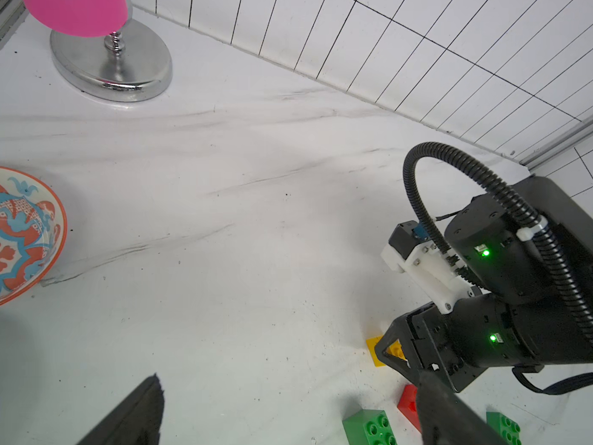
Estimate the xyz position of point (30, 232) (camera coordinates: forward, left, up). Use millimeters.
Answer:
(251, 248, -9)

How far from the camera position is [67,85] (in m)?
0.339

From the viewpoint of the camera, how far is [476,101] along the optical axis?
2.147ft

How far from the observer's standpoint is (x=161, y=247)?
1.013 ft

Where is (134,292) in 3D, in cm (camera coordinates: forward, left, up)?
(27.8, 16.4, -6.7)

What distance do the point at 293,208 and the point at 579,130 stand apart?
77.3cm

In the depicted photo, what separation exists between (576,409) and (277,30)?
30.13 inches

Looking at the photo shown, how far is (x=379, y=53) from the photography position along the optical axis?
55.5 centimetres

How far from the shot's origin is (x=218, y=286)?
1.043 feet

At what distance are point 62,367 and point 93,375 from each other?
0.025 m

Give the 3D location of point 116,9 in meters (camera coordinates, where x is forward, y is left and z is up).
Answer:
(0.245, 0.160, 0.177)

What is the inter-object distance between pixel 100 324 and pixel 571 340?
35.7cm

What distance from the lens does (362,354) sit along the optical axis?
36.1 centimetres

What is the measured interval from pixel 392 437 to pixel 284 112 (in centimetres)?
47.7

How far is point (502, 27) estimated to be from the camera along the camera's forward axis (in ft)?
1.750

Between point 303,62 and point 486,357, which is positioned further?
point 303,62

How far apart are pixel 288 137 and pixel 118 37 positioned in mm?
261

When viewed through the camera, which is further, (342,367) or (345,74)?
(345,74)

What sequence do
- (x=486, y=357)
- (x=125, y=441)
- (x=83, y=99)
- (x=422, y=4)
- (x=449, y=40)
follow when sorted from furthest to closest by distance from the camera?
1. (x=449, y=40)
2. (x=422, y=4)
3. (x=83, y=99)
4. (x=486, y=357)
5. (x=125, y=441)

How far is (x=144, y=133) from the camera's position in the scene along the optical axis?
14.13 inches

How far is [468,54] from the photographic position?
22.39 inches

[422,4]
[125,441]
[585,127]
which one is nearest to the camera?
[125,441]

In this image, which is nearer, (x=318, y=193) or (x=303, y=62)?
(x=318, y=193)
